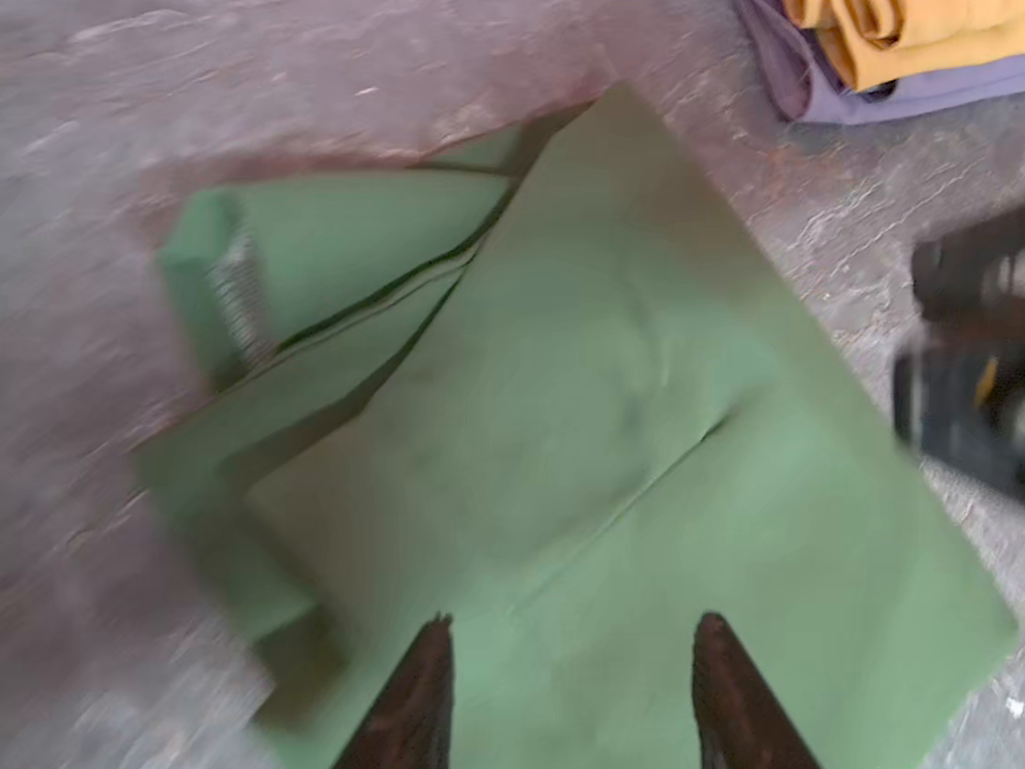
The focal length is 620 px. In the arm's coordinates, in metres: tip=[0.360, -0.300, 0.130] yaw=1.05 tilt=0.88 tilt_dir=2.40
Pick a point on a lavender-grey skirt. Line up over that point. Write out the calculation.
Lavender-grey skirt: pixel (986, 79)
Where the gripper would land: (492, 609)
Error right in the image ≈ 0.240 m
Error up in the image ≈ 0.223 m
Image right, in the arm's axes = (cos(yaw), sin(yaw)) = (cos(1.05), sin(1.05)) = (0.498, 0.867)
Image up, in the arm's axes = (-sin(yaw), cos(yaw)) = (-0.867, 0.498)
Move = error right · image right + error up · image up = 0.240 · (0.498, 0.867) + 0.223 · (-0.867, 0.498) = (-0.074, 0.319) m
Goal = tip + move = (0.360, -0.300) + (-0.074, 0.319) = (0.286, 0.019) m
Distance to move = √((-0.074)² + 0.319²) = 0.327 m
Lined up before the move (within 0.02 m)? 0.327 ≥ 0.02, so no
